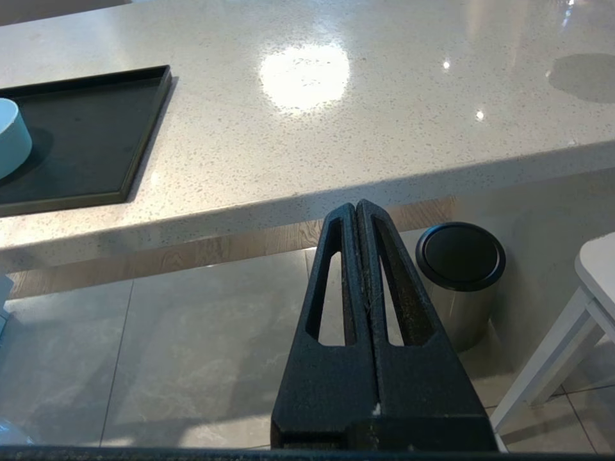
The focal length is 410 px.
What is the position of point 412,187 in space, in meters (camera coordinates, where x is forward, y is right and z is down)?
(0.393, 0.102, -0.041)

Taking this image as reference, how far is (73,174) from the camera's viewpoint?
45.3cm

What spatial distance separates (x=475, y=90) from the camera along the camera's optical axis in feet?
1.501

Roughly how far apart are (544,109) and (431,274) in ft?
1.819

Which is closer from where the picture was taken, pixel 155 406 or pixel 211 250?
pixel 155 406

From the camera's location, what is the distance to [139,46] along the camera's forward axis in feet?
2.151

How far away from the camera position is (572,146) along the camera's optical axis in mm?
380

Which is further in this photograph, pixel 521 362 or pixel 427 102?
pixel 521 362

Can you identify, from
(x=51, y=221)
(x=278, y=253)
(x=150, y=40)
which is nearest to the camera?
(x=51, y=221)

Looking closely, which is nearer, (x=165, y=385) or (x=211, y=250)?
(x=165, y=385)

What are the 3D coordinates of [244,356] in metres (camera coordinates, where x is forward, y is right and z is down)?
(1.179, -0.178, 0.361)

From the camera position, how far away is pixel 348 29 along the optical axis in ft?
1.964

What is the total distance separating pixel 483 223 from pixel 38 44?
1035 mm

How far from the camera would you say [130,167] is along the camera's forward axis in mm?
433

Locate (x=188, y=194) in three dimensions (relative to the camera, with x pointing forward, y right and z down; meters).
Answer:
(0.409, -0.116, -0.035)

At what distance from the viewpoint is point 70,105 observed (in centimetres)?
55.0

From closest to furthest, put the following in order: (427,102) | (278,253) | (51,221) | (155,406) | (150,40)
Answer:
(51,221)
(427,102)
(150,40)
(155,406)
(278,253)

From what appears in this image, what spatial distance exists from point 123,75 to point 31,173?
18.6 centimetres

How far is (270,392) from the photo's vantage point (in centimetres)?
109.9

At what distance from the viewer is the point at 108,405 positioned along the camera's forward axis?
1147mm

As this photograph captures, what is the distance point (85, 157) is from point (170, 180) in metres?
0.120

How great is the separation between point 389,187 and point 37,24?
2.570 feet

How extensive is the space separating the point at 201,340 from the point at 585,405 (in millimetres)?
1036
